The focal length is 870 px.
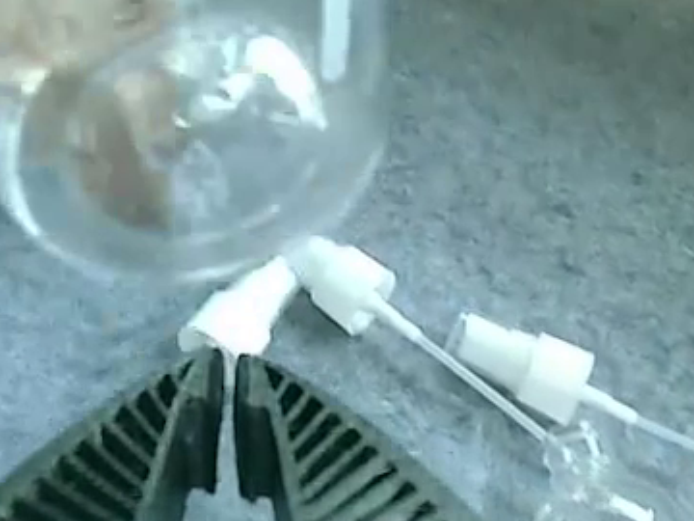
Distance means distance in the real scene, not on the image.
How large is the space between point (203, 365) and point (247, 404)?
14mm

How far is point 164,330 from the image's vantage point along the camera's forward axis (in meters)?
0.265

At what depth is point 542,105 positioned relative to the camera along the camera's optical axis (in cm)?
36.5

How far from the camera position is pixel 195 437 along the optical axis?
0.117 m

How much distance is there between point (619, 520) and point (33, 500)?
202mm

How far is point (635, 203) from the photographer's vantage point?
34.0 cm

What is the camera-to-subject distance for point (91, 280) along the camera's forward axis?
0.885 ft

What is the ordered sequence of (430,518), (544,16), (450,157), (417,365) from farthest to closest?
(544,16)
(450,157)
(417,365)
(430,518)

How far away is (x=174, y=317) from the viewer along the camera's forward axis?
0.269 metres

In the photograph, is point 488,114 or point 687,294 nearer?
point 687,294

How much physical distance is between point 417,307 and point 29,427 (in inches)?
4.95

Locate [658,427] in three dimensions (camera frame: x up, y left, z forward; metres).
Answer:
(-0.049, -0.092, 0.269)

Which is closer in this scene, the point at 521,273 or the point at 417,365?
the point at 417,365

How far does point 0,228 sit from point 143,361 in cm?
6.8

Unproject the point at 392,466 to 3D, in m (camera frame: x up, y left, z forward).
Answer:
(-0.024, -0.005, 0.103)

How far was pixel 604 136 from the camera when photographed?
0.360m

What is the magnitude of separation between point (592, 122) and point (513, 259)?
0.089 m

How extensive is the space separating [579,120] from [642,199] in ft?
0.145

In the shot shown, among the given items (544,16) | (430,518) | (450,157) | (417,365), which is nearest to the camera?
(430,518)

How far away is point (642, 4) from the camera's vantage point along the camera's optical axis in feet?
1.385

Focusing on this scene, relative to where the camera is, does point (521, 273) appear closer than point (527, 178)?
Yes

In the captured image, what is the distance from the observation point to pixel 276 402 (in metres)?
0.115

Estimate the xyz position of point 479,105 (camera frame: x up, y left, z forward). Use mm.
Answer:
(64, -54, 357)
